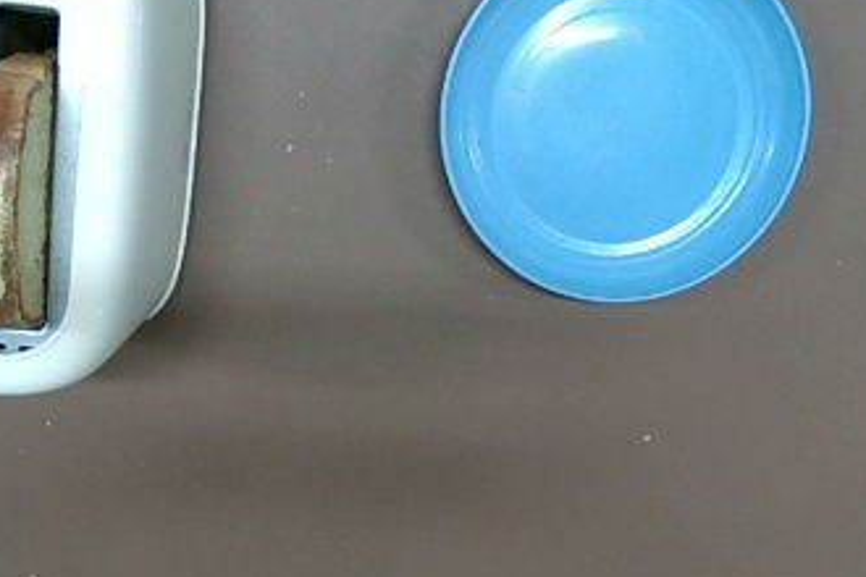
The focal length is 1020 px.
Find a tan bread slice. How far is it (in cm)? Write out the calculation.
Location: (19, 95)
Edge pixels: (3, 327), (14, 57)
Span in pixels = √((14 - 3)² + (327 - 57)²) = 270 px
Actual span ≈ 10.2 cm
Depth = focal length × actual span / span in pixels = 1020 × 10.2 / 270 = 38.5 cm
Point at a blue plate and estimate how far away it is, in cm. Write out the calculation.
Location: (625, 95)
Edge pixels: (442, 114), (809, 114)
Span in pixels = 809 - 442 = 367 px
Actual span ≈ 19.7 cm
Depth = focal length × actual span / span in pixels = 1020 × 19.7 / 367 = 54.8 cm
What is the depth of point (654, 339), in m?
0.590
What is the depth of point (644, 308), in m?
0.586
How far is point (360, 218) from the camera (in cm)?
57.1
